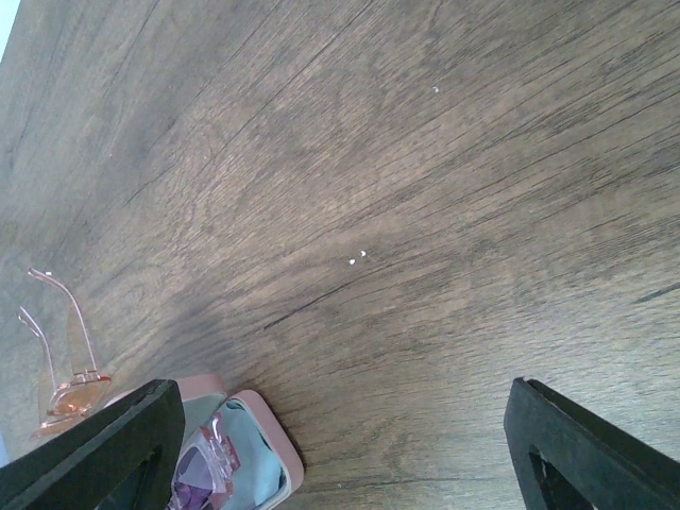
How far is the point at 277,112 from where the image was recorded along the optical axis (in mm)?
228

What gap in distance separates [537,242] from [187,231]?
0.228 m

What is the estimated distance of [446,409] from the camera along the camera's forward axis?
0.192 m

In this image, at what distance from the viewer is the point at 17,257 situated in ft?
1.685

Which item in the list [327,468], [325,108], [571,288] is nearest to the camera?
[571,288]

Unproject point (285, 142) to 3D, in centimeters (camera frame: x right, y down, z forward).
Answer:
(-2.9, -6.2, 22.8)

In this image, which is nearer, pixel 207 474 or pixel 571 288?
pixel 571 288

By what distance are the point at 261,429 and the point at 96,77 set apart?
31.2cm

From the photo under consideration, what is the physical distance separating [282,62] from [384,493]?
23.8cm

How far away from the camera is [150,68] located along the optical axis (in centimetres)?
29.4

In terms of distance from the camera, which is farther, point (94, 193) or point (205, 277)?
point (94, 193)

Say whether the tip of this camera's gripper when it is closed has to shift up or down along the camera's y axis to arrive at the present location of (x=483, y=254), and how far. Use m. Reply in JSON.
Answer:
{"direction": "up", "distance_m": 0.035}

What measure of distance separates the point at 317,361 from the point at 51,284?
0.378 metres

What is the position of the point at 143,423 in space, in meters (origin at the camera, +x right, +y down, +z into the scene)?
(-0.036, 0.031, 0.076)

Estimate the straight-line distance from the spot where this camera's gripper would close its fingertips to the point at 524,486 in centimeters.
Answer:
4.1

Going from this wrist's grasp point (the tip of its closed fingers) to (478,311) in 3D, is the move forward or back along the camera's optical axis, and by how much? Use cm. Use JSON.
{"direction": "forward", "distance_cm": 8.1}

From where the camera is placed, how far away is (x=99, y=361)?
41.2cm

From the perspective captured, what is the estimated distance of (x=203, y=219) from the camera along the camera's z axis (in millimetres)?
281

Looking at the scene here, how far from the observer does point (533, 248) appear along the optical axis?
16.0 cm

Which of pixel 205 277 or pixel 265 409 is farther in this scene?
pixel 205 277

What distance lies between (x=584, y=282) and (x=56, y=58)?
46.0cm

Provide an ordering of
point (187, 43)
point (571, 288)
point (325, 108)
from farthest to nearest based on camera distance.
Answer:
point (187, 43), point (325, 108), point (571, 288)

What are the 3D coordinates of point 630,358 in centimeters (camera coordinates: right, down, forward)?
(10.4, 3.7, 14.6)

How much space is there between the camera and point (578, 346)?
0.156m

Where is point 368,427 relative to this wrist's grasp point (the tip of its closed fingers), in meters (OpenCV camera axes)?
(0.015, 0.058, 0.125)

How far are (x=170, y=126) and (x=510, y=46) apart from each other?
0.743 feet

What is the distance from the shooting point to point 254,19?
0.230 meters
